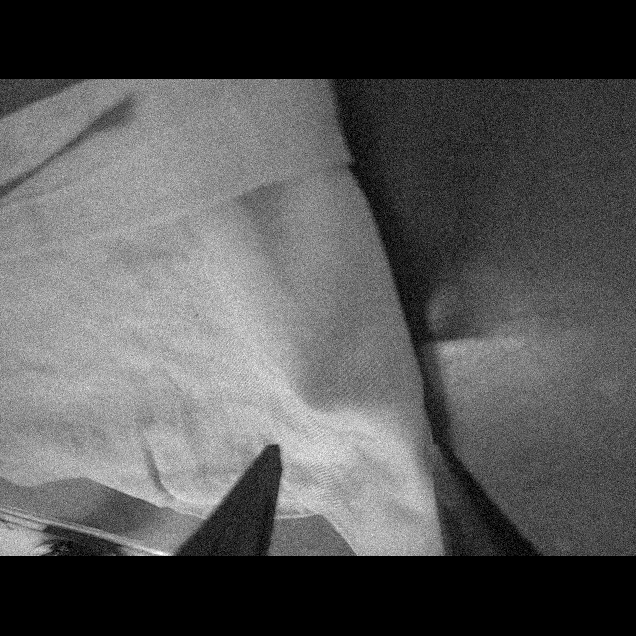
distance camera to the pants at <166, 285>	13 cm.
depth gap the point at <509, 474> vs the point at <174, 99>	4 cm.
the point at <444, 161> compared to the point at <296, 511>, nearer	The point at <444, 161>.
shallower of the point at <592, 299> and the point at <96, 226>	The point at <592, 299>.
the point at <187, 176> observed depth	10 cm.
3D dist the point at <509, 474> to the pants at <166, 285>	19 cm.
